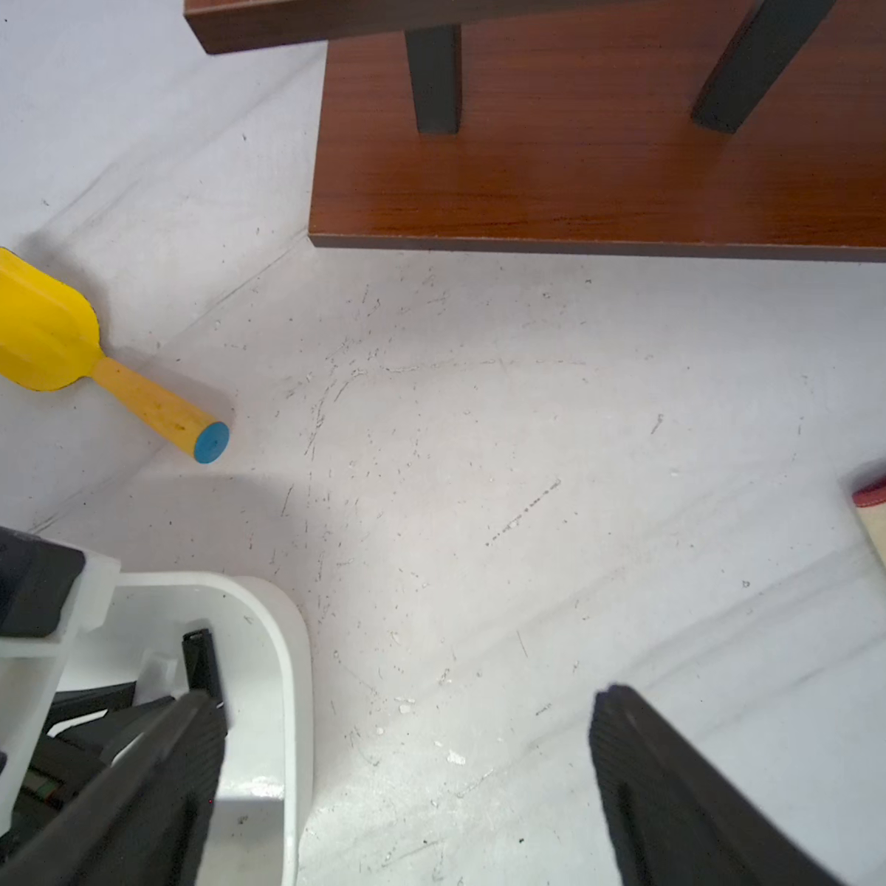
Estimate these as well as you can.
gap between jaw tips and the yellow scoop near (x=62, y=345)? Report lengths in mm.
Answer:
Around 342 mm, I'd say.
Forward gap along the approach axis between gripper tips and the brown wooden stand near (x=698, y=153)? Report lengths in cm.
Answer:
25.5 cm forward.
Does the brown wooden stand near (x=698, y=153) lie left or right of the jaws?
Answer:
Right, that's it.
